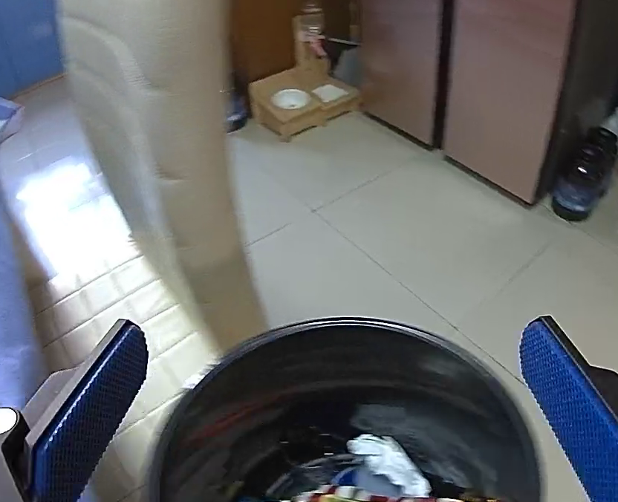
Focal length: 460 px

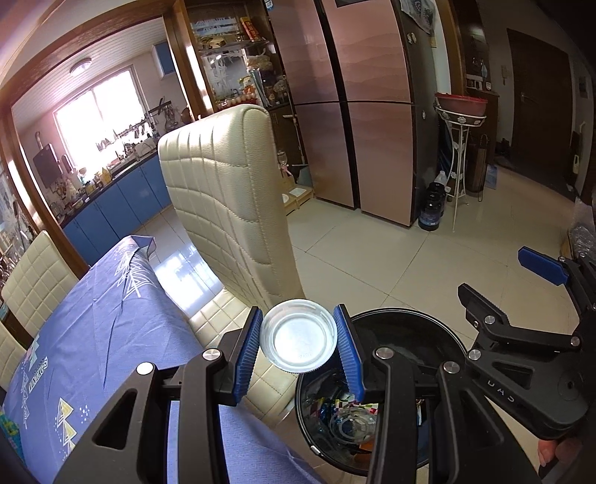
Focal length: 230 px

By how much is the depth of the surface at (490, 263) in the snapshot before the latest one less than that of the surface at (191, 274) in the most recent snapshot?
1.3 feet
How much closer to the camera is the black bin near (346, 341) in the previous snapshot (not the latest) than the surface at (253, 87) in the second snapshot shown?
3.7 feet
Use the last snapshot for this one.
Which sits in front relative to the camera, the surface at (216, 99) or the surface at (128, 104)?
The surface at (216, 99)
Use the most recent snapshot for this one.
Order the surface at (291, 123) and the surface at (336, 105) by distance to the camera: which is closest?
The surface at (336, 105)
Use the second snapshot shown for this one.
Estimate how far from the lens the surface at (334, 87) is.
About 3.5 feet
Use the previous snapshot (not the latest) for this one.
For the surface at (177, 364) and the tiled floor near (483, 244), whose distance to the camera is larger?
The tiled floor near (483, 244)
